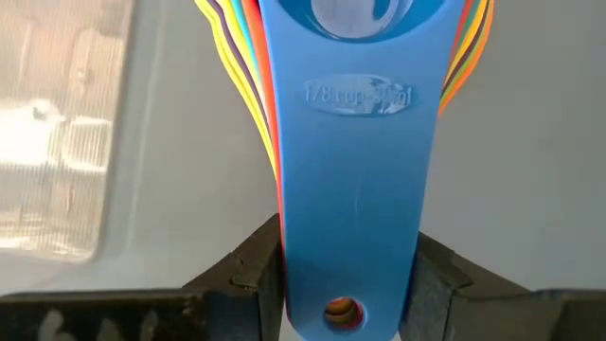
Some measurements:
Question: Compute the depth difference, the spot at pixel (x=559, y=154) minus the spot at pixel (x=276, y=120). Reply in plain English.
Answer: In this image, the spot at pixel (x=559, y=154) is behind the spot at pixel (x=276, y=120) by roughly 11.3 centimetres.

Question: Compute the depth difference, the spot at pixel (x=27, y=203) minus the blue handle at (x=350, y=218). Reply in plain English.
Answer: In this image, the spot at pixel (x=27, y=203) is behind the blue handle at (x=350, y=218) by roughly 14.9 centimetres.

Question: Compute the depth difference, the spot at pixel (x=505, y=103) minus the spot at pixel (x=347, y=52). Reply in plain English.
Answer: In this image, the spot at pixel (x=505, y=103) is behind the spot at pixel (x=347, y=52) by roughly 12.8 centimetres.

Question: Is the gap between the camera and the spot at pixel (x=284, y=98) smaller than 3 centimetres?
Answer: no

